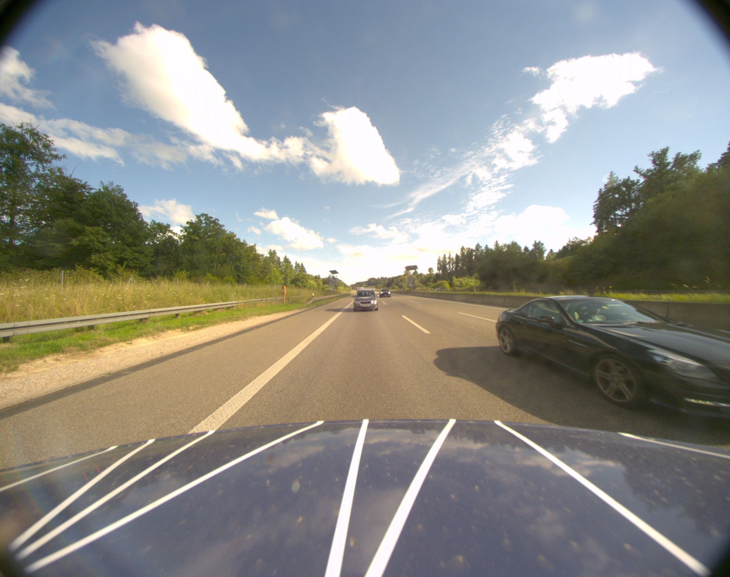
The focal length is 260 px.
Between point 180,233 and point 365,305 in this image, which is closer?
point 365,305

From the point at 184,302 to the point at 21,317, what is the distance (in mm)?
7966

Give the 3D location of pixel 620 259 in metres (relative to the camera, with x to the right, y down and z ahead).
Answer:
(35.07, -4.43, 35.33)

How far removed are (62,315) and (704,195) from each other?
1857 inches

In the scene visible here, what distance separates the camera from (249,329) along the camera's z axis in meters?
11.7

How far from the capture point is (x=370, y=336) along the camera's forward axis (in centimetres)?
899

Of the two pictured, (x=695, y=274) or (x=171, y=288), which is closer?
(x=171, y=288)

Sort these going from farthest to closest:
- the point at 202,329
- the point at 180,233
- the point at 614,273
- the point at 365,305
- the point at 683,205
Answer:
1. the point at 180,233
2. the point at 614,273
3. the point at 683,205
4. the point at 365,305
5. the point at 202,329

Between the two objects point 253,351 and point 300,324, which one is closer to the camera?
point 253,351

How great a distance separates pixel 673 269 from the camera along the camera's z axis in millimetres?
30368

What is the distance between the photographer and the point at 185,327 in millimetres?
10597

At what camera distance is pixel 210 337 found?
9589 millimetres

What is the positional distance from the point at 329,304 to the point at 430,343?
24.1m

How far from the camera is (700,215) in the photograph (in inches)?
931

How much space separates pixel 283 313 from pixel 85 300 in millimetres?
9901

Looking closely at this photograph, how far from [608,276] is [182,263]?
73.6m

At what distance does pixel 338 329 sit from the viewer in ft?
35.8

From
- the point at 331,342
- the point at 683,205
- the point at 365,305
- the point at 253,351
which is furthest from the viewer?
the point at 683,205

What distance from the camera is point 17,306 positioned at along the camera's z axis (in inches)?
331

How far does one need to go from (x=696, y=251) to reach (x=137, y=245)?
65836 mm

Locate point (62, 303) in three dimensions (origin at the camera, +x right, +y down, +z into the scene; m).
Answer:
(-13.32, 0.54, 11.24)

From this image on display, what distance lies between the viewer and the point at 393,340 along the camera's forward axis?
27.4 ft

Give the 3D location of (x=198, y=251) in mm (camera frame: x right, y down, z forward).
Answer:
(-40464, -9598, 61791)
